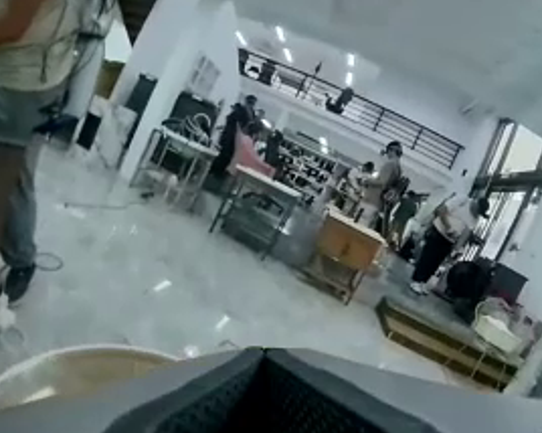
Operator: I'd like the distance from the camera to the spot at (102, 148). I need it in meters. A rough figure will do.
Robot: Depth: 3.21 m.
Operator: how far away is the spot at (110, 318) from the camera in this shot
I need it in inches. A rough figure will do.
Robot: It's 50 in away.
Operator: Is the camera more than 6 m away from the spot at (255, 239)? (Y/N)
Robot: N
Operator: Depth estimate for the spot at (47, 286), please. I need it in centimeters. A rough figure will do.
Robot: That's 121 cm.
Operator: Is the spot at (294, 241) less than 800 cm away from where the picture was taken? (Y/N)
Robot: Y
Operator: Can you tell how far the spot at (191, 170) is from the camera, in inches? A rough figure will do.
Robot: The spot at (191, 170) sits about 132 in away.
